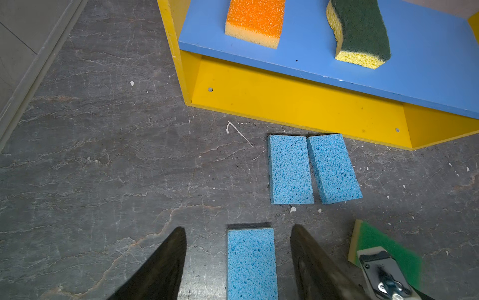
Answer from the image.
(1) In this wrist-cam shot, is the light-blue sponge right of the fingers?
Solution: yes
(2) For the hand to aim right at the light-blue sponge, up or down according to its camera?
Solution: down
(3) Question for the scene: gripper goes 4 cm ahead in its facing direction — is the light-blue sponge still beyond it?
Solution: yes
